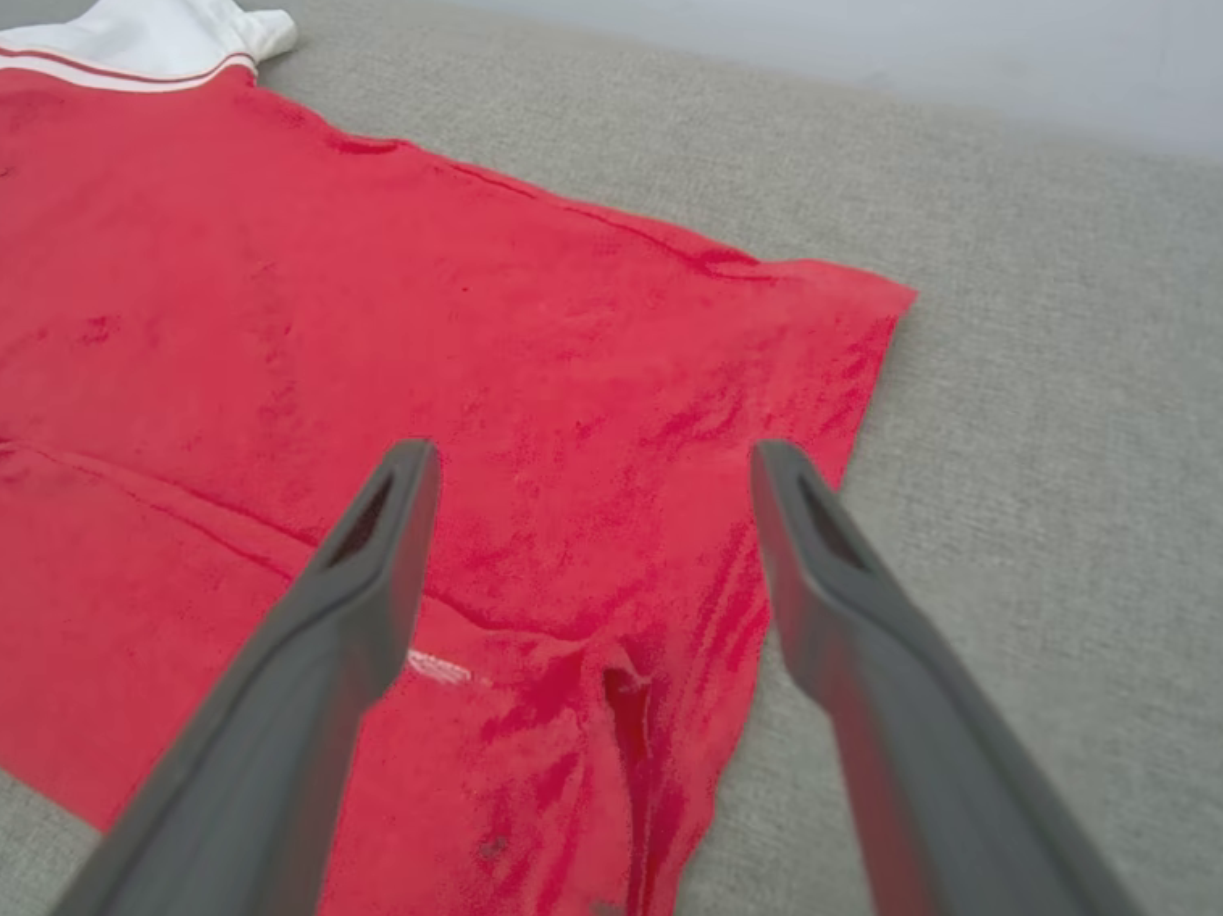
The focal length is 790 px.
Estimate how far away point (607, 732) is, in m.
0.193
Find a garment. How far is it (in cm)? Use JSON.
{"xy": [281, 329], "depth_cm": 26.7}
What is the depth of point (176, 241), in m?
0.293
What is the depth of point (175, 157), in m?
0.322
